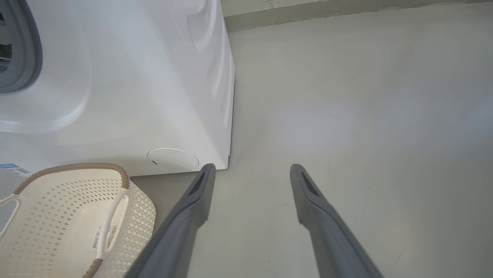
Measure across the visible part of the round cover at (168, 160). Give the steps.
Physical size ≈ 10.9 cm
Edge pixels: (148, 160), (198, 160)
Apparent size = 198 − 148 = 50 px
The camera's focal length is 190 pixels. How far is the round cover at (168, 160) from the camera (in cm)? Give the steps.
Distance from the camera = focal length × physical size / apparent size = 190 × 10.9 / 50 = 41.4 cm
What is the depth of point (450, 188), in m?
0.345
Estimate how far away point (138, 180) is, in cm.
49.2
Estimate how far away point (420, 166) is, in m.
0.383
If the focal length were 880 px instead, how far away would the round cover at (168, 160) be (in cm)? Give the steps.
Distance from the camera = focal length × physical size / apparent size = 880 × 10.9 / 50 = 191.8 cm
